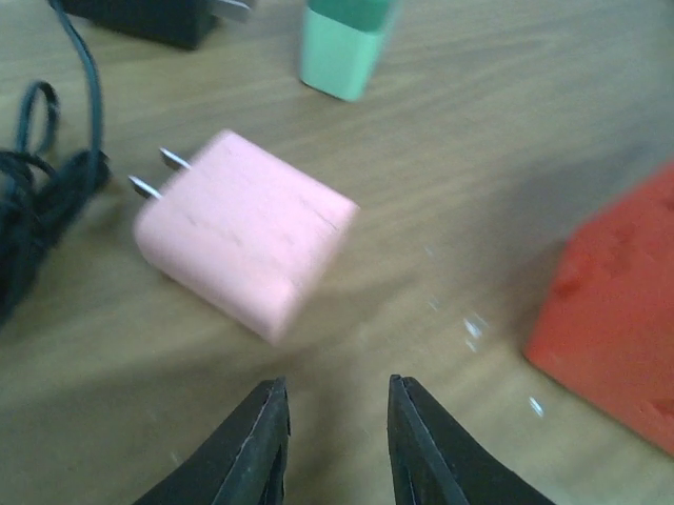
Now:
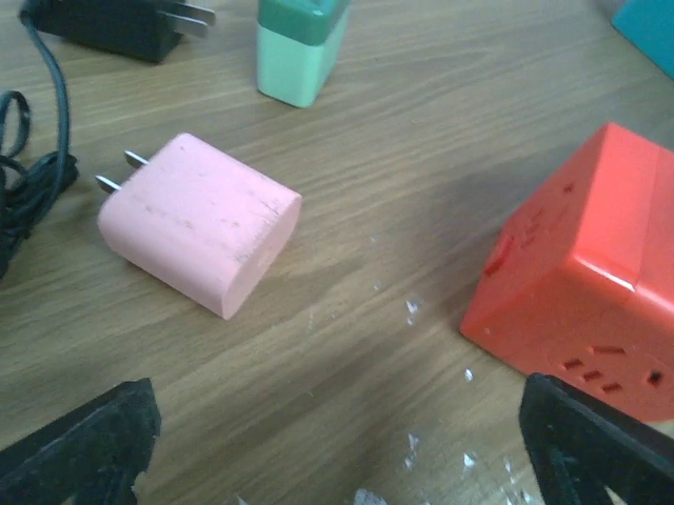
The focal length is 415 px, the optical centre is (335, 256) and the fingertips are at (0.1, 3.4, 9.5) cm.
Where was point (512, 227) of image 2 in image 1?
[587, 242]
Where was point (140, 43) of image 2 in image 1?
[175, 29]
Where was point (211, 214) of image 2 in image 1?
[261, 227]
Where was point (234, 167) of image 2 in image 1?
[285, 172]
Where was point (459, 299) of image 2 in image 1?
[523, 319]
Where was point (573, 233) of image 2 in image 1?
out of view
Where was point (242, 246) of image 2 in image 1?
[295, 264]
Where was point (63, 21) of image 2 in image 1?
[93, 4]
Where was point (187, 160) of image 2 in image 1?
[234, 164]
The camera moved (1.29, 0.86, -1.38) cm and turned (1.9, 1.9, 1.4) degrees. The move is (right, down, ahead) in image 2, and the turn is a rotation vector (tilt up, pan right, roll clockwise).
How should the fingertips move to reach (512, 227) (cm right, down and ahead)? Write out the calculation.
In image 1: (587, 242)
Lens distortion: small
Without the rotation = (587, 242) rotated by (-1.9, -1.9, -1.4) degrees = (568, 250)
Disparity in x = 568 − 512 = 56 px
Pixels from centre = 568 − 335 = 233 px
Depth = (focal length × move right − pixels from centre × move ahead) ÷ disparity = (415 × 1.29 − 233 × (-1.38)) ÷ 56 = (535.35 − (-321.54)) ÷ 56 = 856.89 ÷ 56 = 15.3 cm
Right of the camera = (x − centre x) × depth ÷ focal length = (512 − 335) × 15.3 ÷ 415 = 6.5 cm
Down from the camera = (y − centre y) × depth ÷ focal length = (227 − 256) × 15.3 ÷ 415 = -1.1 cm
Offset = (right, down, depth) − fingertips = (6.5, -1.1, 15.3) − (0.1, 3.4, 9.5) = (6.4, -4.5, 5.8) cm
Would the fingertips close on that exact spot? no
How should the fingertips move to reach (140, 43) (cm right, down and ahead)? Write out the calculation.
In image 1: (175, 29)
Lens distortion: small
Without the rotation = (175, 29) rotated by (-1.9, -1.9, -1.4) degrees = (157, 48)
Disparity in x = 157 − 140 = 17 px
Pixels from centre = 157 − 335 = -178 px
Depth = (focal length × move right − pixels from centre × move ahead) ÷ disparity = (415 × 1.29 − (-178) × (-1.38)) ÷ 17 = (535.35 − 245.64) ÷ 17 = 289.71 ÷ 17 = 17.0 cm
Right of the camera ≈ -8.1 cm
Down from the camera ≈ -8.9 cm
Offset = (right, down, depth) − fingertips = (-8.1, -8.9, 17.0) − (0.1, 3.4, 9.5) = (-8.2, -12.3, 7.5) cm
Would the fingertips close on that exact spot? no
